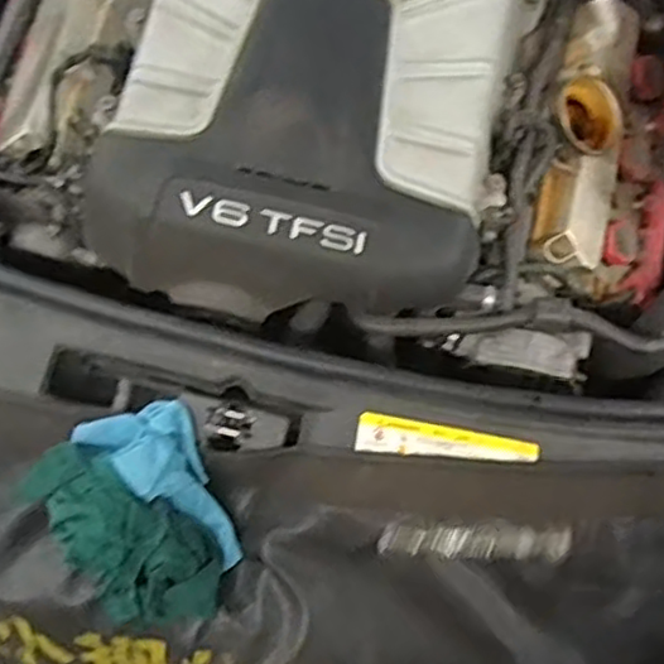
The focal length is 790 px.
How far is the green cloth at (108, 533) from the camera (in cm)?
59.0
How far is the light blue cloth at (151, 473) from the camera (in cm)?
60.3
